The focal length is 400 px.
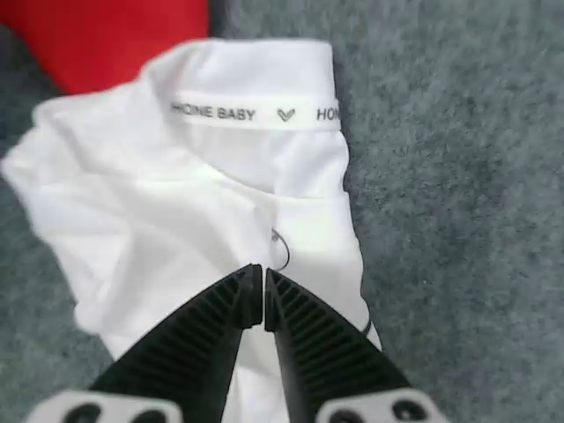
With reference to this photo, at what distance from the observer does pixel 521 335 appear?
0.648ft

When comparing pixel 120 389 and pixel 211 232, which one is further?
pixel 211 232

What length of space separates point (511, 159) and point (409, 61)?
6.2 cm

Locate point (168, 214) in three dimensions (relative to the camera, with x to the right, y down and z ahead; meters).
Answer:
(-0.040, 0.001, 0.131)

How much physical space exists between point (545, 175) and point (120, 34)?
173mm

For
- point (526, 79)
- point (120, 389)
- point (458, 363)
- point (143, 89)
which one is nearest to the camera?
point (120, 389)

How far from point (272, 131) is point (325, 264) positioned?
0.167 ft

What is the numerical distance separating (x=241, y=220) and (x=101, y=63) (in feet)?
0.21

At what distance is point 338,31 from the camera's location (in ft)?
0.47

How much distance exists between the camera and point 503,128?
0.16 metres

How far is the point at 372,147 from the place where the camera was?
6.23 inches

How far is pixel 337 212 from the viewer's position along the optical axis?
0.14 m

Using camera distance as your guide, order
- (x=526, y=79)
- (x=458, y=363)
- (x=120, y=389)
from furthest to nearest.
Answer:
(x=458, y=363) > (x=526, y=79) > (x=120, y=389)

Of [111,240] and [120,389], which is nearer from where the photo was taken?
[120,389]

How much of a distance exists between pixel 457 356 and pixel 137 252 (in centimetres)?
15.9

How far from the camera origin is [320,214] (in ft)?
0.45

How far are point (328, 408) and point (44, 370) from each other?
152 mm

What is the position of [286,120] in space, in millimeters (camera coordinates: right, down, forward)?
(-1, -28, 121)

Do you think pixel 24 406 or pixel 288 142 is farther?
pixel 24 406

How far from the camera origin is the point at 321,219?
0.14 meters

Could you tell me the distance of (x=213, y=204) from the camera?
13.2 centimetres

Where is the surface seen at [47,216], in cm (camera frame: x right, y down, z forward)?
(-7.6, 0.1, 12.5)

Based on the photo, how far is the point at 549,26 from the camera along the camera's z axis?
0.497ft
